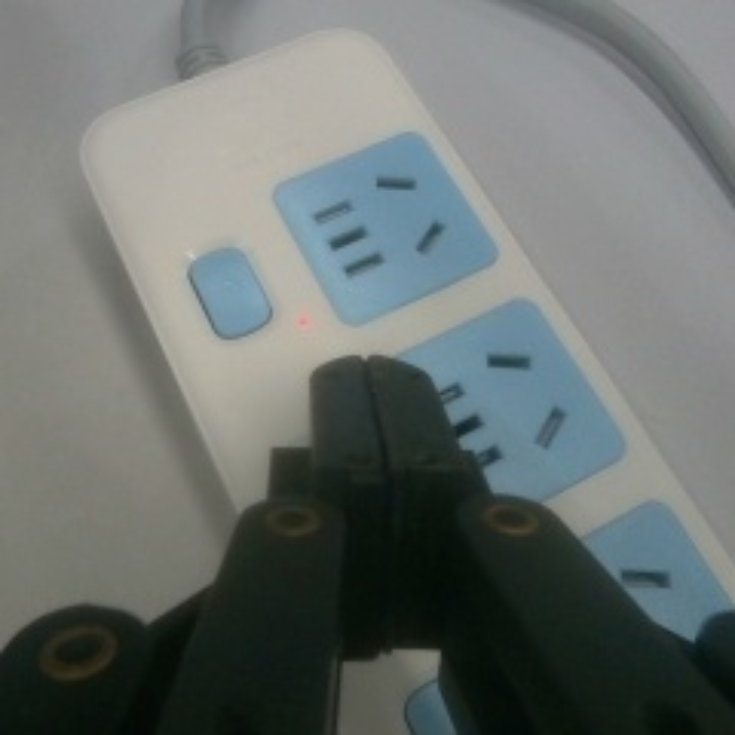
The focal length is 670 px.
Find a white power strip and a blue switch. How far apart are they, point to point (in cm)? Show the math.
White power strip: at (316, 246), depth ≈ 12.8 cm
Blue switch: at (222, 277), depth ≈ 12.5 cm
Offset across the image ≈ 1.9 cm
Depth offset = 12.8 − 12.5 = 0.3 cm
Total distance = √(offset across the image² + depth offset²) = √(1.9² + 0.3²) = 1.9 cm
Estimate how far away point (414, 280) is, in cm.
12.5
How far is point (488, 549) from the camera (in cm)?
6.5
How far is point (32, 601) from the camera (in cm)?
13.3
